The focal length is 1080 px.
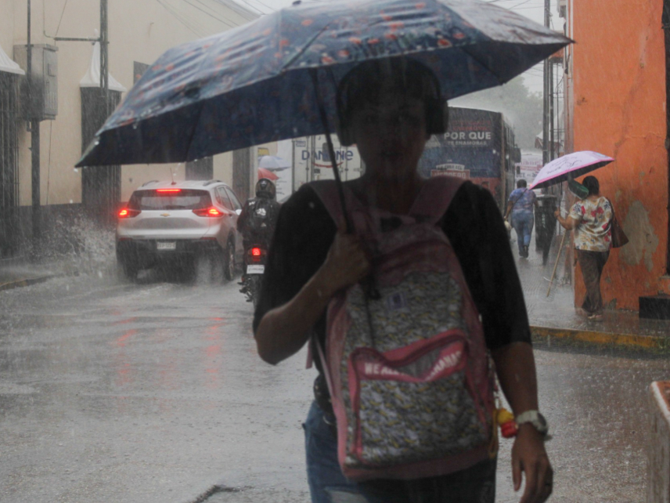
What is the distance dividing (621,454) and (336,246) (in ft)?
15.1

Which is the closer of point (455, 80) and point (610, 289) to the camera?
point (455, 80)

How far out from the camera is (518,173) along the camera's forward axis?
4240 centimetres

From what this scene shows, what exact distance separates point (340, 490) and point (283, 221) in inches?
23.2

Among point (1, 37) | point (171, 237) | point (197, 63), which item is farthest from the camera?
point (1, 37)

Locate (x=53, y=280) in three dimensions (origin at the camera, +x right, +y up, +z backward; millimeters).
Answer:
(-4790, -501, -18191)

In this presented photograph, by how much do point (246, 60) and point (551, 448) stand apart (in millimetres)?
4661

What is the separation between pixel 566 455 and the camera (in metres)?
6.30

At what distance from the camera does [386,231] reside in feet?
7.40

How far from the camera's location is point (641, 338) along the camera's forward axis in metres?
10.3

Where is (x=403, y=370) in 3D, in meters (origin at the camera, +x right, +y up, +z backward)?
(0.13, -0.23, -2.10)

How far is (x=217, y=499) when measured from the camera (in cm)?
530

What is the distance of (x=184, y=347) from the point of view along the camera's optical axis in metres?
10.4

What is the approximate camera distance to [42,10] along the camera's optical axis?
23.2 meters

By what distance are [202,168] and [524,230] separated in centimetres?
1308

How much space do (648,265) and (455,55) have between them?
1016cm

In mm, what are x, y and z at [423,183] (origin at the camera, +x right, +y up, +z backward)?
(195, 149, -2375)

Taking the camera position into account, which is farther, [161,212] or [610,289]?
[161,212]

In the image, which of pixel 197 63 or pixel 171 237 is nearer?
pixel 197 63

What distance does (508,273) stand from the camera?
2342 millimetres

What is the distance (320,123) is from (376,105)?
68 centimetres

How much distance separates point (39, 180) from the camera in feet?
75.7

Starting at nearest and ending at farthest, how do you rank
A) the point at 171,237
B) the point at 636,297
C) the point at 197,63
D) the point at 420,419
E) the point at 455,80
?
the point at 420,419, the point at 197,63, the point at 455,80, the point at 636,297, the point at 171,237
